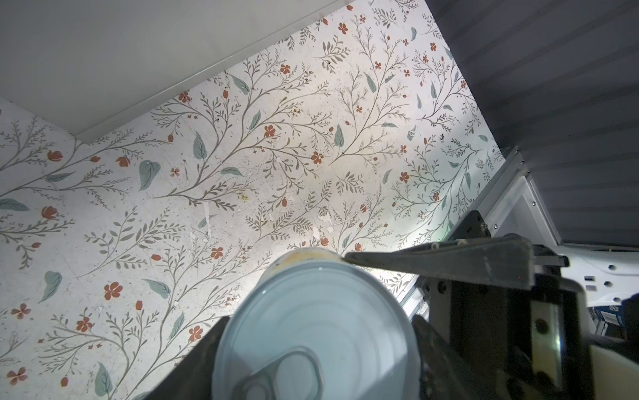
Is the point at [393, 184] or the point at [570, 153] the nearer one?
Answer: The point at [393, 184] is nearer.
Camera-wise, the point at [533, 272] or the point at [96, 42], which is closer?
Answer: Going with the point at [533, 272].
Which would the camera see as farther away: the point at [242, 256] or the point at [521, 313]?
Answer: The point at [242, 256] is deeper.
Guess how far the point at [554, 82] is from the lens. Give it in inches. A rough figure will do.
Answer: The depth is 16 inches.
